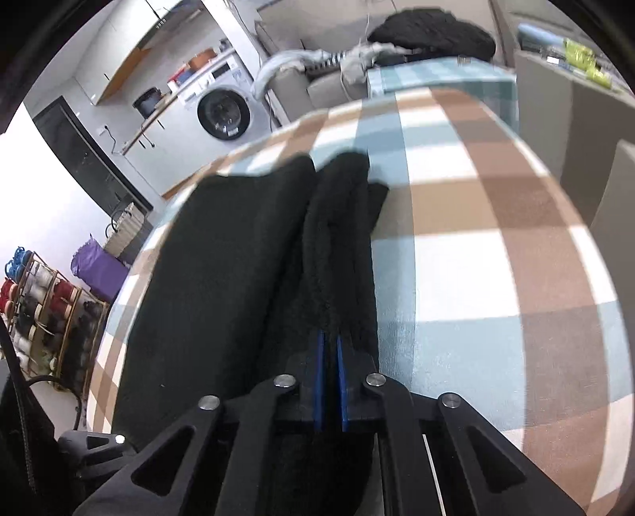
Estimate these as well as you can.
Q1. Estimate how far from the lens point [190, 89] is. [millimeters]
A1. 1313

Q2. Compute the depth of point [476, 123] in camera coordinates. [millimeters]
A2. 217

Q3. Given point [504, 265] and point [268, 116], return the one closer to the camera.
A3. point [504, 265]

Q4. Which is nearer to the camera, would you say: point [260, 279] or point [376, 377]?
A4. point [376, 377]

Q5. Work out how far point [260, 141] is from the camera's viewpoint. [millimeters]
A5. 469

